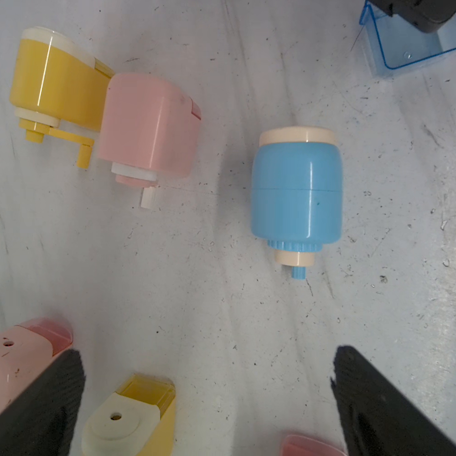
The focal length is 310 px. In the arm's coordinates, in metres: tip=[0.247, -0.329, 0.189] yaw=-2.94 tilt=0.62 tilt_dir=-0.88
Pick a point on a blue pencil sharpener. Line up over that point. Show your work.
Blue pencil sharpener: pixel (297, 161)
Spot straight below the gripper: (254, 263)
Gap right in the picture ≈ 0.034 m
Gap up in the picture ≈ 0.068 m
Picture right, in the arm's axes = (cos(yaw), sin(yaw)) = (cos(-2.94), sin(-2.94)) = (-0.980, -0.200)
Picture up, in the arm's axes = (-sin(yaw), cos(yaw)) = (0.200, -0.980)
Move = gap right × picture right + gap up × picture up = 0.034 × (-0.980, -0.200) + 0.068 × (0.200, -0.980) = (-0.020, -0.073) m
Target = tip + move = (0.247, -0.329) + (-0.020, -0.073) = (0.227, -0.402) m
Distance to move = √((-0.020)² + (-0.073)²) = 0.076 m
Lined up before moving (within 0.02 m)? 0.076 ≥ 0.02, so no
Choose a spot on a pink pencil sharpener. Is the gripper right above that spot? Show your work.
Pink pencil sharpener: pixel (8, 359)
Spot straight below the gripper: (254, 263)
Gap right in the picture ≈ -0.197 m
Gap up in the picture ≈ -0.074 m
Picture right, in the arm's axes = (cos(yaw), sin(yaw)) = (cos(-2.94), sin(-2.94)) = (-0.980, -0.200)
Picture up, in the arm's axes = (-sin(yaw), cos(yaw)) = (0.200, -0.980)
Move = gap right × picture right + gap up × picture up = -0.197 × (-0.980, -0.200) + (-0.074) × (0.200, -0.980) = (0.178, 0.112) m
Target = tip + move = (0.247, -0.329) + (0.178, 0.112) = (0.425, -0.217) m
Distance to move = √(0.178² + 0.112²) = 0.210 m
Lined up (within 0.02 m)? 0.210 ≥ 0.02, so no
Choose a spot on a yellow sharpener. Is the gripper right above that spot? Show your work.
Yellow sharpener: pixel (60, 78)
Spot straight below the gripper: (254, 263)
Gap right in the picture ≈ -0.147 m
Gap up in the picture ≈ 0.143 m
Picture right, in the arm's axes = (cos(yaw), sin(yaw)) = (cos(-2.94), sin(-2.94)) = (-0.980, -0.200)
Picture up, in the arm's axes = (-sin(yaw), cos(yaw)) = (0.200, -0.980)
Move = gap right × picture right + gap up × picture up = -0.147 × (-0.980, -0.200) + 0.143 × (0.200, -0.980) = (0.173, -0.111) m
Target = tip + move = (0.247, -0.329) + (0.173, -0.111) = (0.420, -0.440) m
Distance to move = √(0.173² + (-0.111)²) = 0.206 m
Lined up (within 0.02 m)? 0.206 ≥ 0.02, so no
